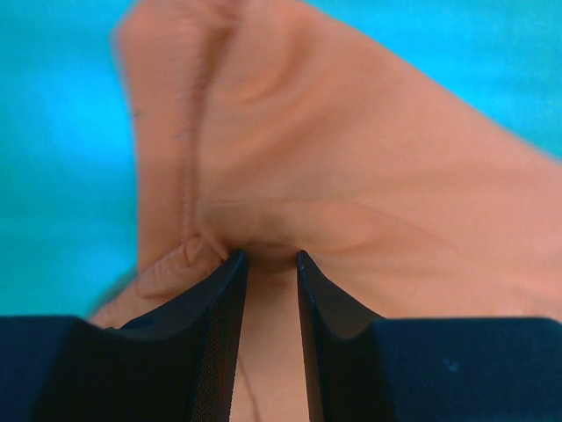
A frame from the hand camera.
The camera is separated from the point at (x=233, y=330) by 10.7 cm.
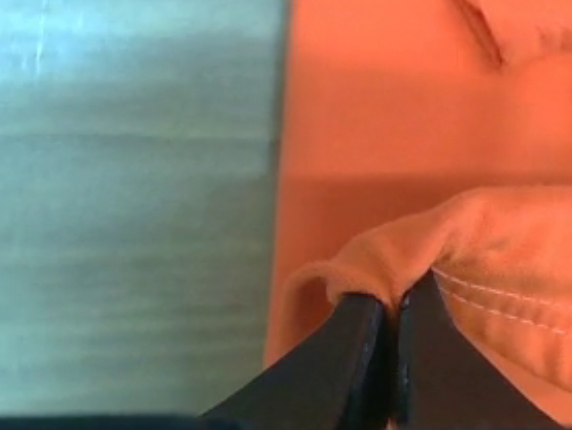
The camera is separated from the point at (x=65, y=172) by 21.1 cm.
